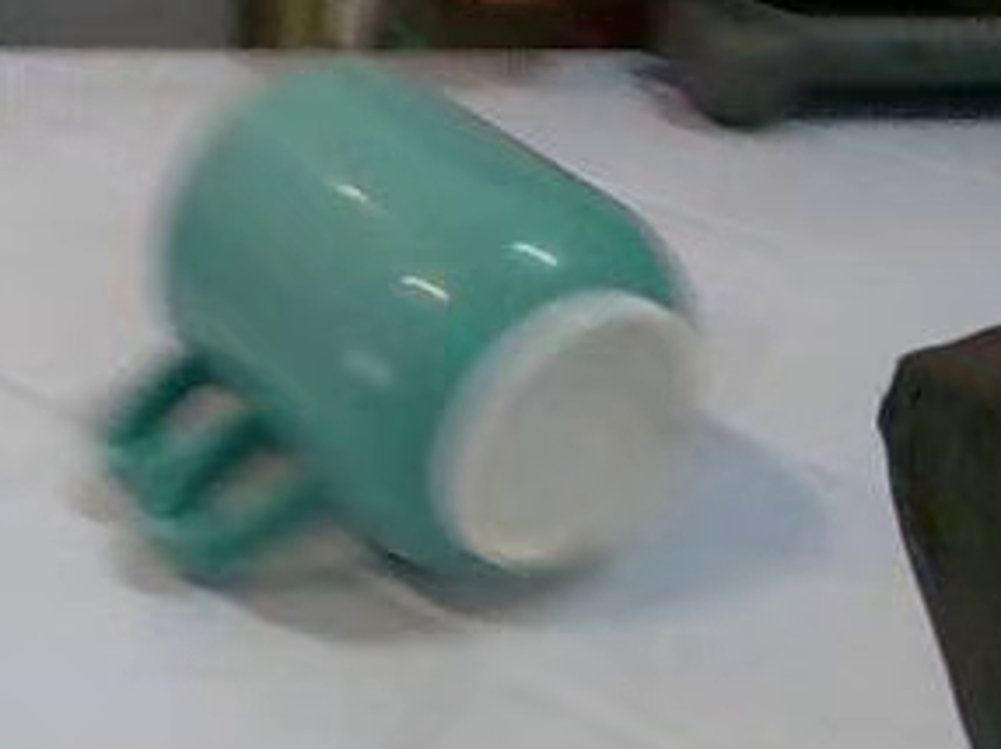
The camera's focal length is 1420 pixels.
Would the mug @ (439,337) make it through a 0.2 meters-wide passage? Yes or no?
yes
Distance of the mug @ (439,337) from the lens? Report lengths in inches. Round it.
approx. 9 inches
